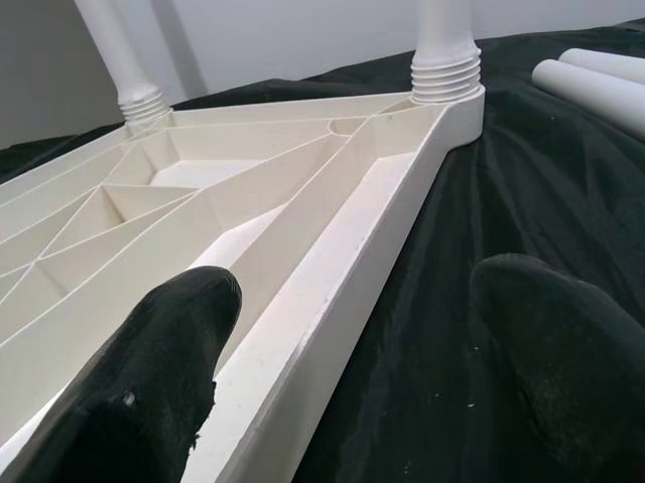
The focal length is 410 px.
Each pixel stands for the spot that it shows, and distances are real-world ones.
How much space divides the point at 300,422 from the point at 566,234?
144 millimetres

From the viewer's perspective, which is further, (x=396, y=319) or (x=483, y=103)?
(x=483, y=103)

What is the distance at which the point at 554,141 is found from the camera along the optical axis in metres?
0.261

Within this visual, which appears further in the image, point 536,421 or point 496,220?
point 496,220

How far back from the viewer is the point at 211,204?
0.243 metres

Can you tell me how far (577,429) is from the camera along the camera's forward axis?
68 mm

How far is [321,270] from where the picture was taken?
201 millimetres

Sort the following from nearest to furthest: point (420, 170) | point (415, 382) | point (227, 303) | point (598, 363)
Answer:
point (598, 363) < point (227, 303) < point (415, 382) < point (420, 170)

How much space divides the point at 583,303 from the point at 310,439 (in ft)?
0.298

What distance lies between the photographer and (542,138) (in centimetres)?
27.1

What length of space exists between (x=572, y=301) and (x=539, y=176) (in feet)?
0.607

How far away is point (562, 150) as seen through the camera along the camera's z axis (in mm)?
249

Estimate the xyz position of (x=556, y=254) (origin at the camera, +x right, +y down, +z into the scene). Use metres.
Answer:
(0.100, 0.008, 0.173)

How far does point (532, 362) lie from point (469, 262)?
110mm

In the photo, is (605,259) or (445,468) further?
(605,259)

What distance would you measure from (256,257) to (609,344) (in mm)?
140

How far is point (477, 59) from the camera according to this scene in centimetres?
25.6

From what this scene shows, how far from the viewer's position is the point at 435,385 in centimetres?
13.6

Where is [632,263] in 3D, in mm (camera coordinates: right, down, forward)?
(123, 11, 160)

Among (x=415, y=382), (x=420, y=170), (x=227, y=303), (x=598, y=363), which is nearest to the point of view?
(x=598, y=363)

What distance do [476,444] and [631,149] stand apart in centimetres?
19.8

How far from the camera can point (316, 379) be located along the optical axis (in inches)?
4.91

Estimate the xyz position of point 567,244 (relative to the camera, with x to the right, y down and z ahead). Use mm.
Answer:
(108, 3, 178)
